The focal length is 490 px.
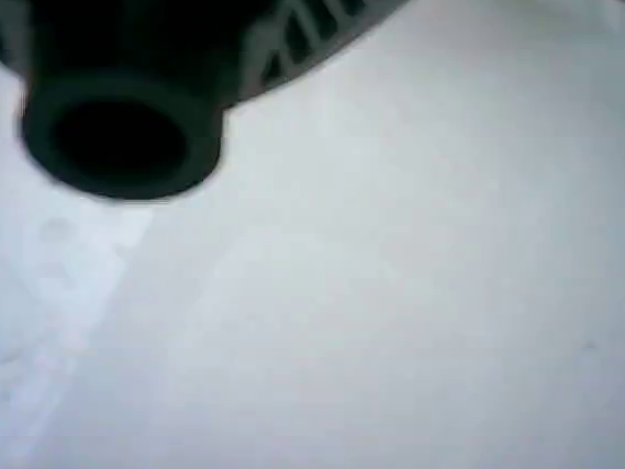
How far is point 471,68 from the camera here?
19.6 centimetres

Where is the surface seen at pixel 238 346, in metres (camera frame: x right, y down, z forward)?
(-0.035, 0.054, 0.239)

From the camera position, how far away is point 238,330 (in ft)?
0.777

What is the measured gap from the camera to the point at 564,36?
19.0cm

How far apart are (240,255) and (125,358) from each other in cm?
7.8

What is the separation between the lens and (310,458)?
0.850ft

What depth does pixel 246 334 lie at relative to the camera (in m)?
0.237

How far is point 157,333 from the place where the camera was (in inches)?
9.38

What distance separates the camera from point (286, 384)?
0.806 ft

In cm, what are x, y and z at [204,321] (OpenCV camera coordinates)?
(-5.1, 4.1, 23.6)

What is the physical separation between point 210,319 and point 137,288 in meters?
0.035

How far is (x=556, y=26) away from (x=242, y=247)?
0.156 meters

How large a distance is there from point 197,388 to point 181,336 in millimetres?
29

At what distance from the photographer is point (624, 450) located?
0.828 feet

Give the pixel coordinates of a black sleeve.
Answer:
[116, 137]
